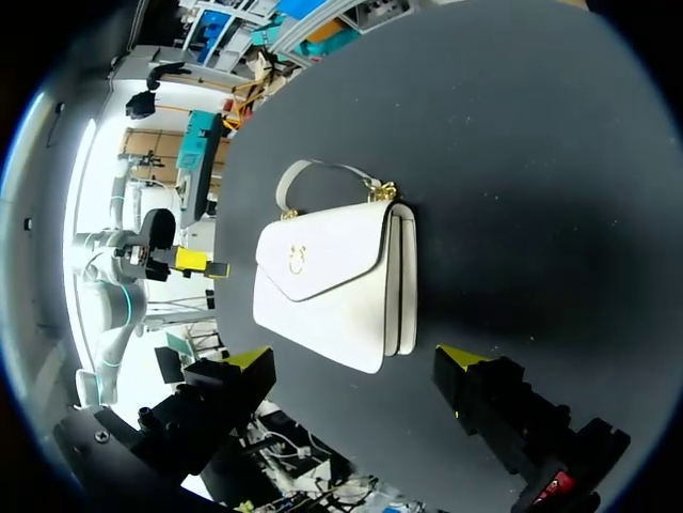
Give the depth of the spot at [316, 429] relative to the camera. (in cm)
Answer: 30.0 cm or so.
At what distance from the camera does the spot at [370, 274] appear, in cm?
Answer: I'd estimate 16.0 cm.
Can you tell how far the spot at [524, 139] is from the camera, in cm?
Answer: Approximately 12.1 cm.
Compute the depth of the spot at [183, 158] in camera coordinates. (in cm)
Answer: Roughly 101.0 cm.
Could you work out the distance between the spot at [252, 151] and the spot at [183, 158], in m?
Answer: approx 1.090 m
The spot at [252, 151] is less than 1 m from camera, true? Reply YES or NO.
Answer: YES
